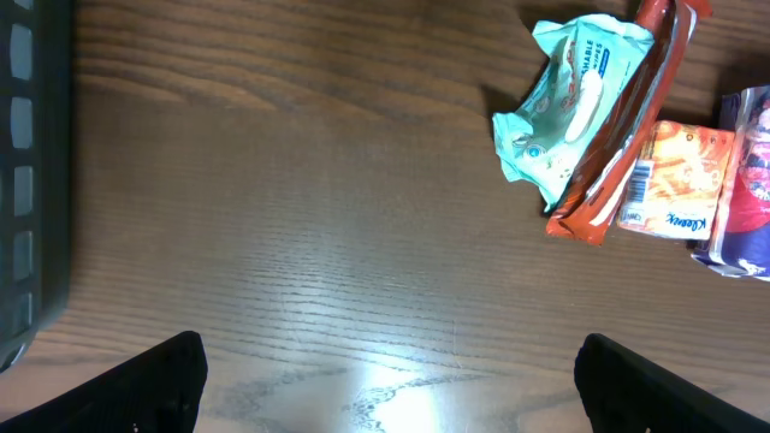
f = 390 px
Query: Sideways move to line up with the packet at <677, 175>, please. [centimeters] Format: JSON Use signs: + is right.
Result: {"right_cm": 18.8}
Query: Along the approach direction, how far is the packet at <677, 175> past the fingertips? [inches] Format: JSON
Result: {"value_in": 6.5}
